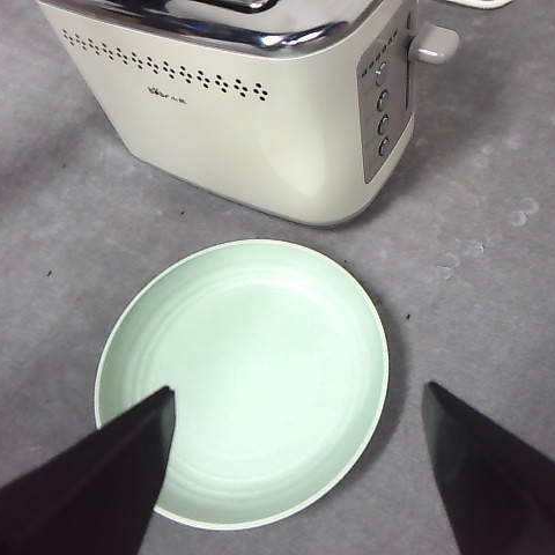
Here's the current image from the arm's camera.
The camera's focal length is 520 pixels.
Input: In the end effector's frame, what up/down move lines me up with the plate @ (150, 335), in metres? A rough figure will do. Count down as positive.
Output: 0.11
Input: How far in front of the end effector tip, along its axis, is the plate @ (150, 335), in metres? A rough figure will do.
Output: 0.24
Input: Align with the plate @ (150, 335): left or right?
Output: left
